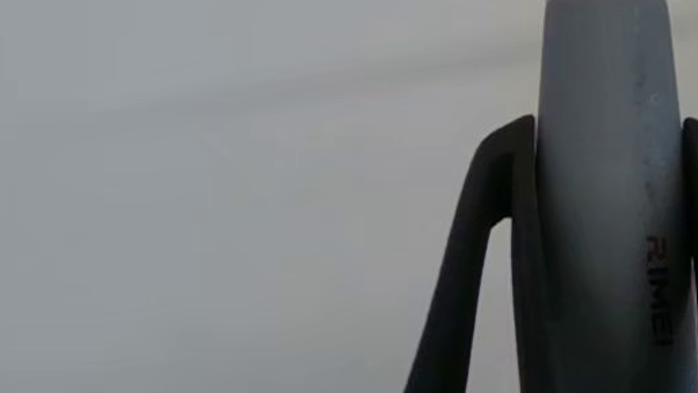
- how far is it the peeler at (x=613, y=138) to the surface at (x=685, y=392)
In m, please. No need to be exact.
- roughly 0.03 m
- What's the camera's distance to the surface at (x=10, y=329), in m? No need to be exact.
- I'd estimate 0.36 m.
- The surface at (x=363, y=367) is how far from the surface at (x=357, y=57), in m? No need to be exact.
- About 0.11 m apart.
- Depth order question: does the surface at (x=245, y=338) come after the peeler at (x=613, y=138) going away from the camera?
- yes
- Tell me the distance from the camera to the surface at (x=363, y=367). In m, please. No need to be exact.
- I'd say 0.31 m.
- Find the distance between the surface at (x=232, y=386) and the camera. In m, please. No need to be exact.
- Depth: 0.33 m.
